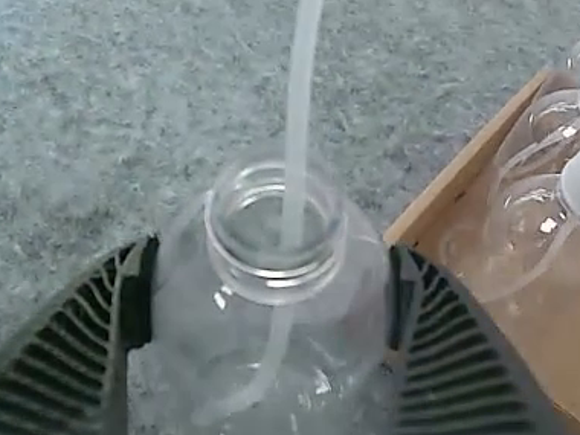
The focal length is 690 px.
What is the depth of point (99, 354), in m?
0.102
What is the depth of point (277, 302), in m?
0.125
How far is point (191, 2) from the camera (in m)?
0.387
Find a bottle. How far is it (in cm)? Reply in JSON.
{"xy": [269, 347], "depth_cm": 13.0}
